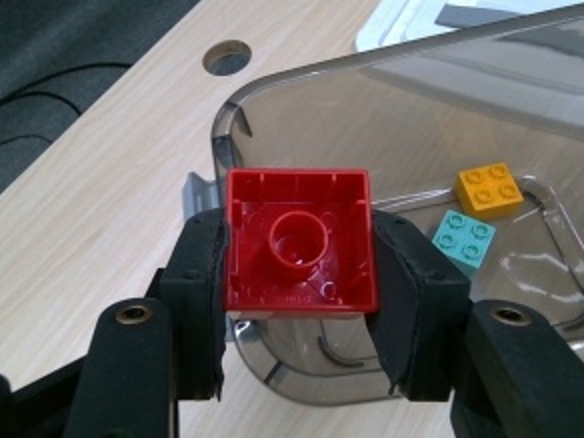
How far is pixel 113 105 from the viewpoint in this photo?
0.415 metres

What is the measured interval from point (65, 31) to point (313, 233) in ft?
5.661

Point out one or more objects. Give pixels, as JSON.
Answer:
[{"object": "clear bin", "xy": [437, 105]}]

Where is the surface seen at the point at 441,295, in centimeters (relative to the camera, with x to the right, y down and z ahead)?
(2.5, 1.3, 7.6)

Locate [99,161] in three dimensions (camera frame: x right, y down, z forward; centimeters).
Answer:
(-17.6, -5.3, 38.3)

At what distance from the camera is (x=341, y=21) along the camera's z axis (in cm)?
43.3

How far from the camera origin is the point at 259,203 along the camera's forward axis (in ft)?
0.383

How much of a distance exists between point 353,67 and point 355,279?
0.163 metres

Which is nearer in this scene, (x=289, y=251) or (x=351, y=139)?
(x=289, y=251)

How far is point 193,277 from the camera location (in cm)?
7.5

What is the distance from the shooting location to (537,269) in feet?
0.980

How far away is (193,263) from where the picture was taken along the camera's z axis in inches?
3.15

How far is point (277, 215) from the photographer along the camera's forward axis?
115 mm

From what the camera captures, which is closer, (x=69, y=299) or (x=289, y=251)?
(x=289, y=251)

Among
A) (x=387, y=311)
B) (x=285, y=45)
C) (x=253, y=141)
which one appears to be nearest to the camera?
(x=387, y=311)

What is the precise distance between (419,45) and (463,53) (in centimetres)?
2.4

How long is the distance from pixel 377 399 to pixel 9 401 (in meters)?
0.126

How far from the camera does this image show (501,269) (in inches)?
11.83
